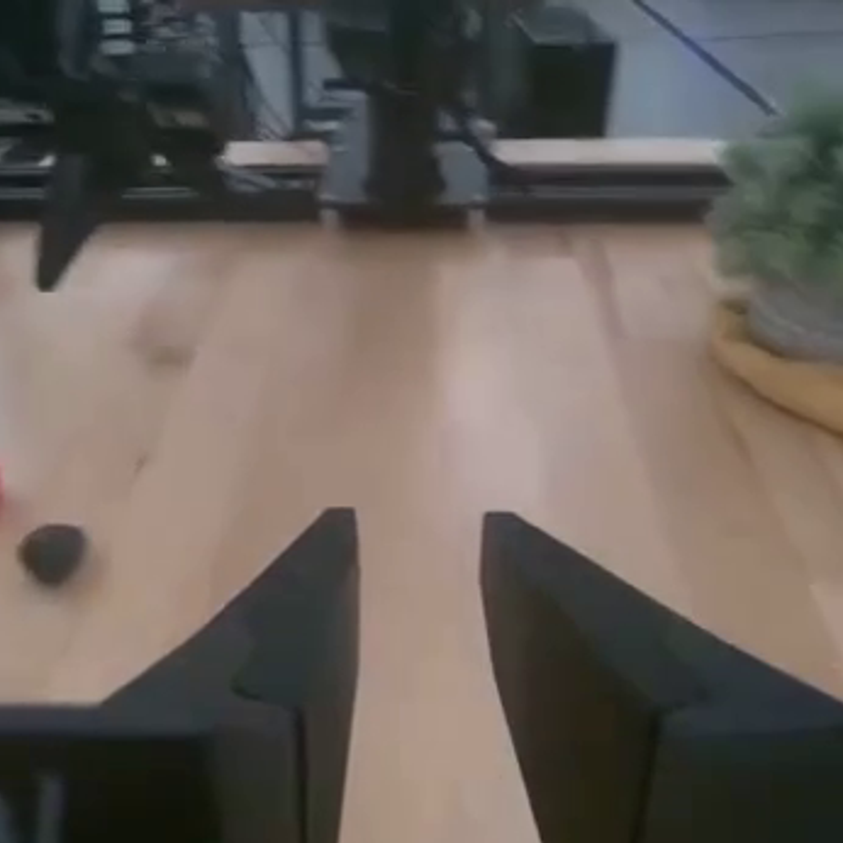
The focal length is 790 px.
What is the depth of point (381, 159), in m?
0.586
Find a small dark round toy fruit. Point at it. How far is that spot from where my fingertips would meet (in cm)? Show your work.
Where the fingertips would meet: pixel (414, 565), depth ≈ 10.9 cm
Small dark round toy fruit: pixel (52, 551), depth ≈ 31.8 cm
Forward = object depth - fingertip depth = 31.8 - 10.9 = 20.9 cm
Right of the fingertips ≈ -12.6 cm
Down from the fingertips ≈ 3.0 cm
Distance = √(forward² + right² + down²) = √(20.9² + (-12.6)² + 3.0²) = 24.6 cm
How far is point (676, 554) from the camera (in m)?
0.325
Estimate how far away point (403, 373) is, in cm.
43.9
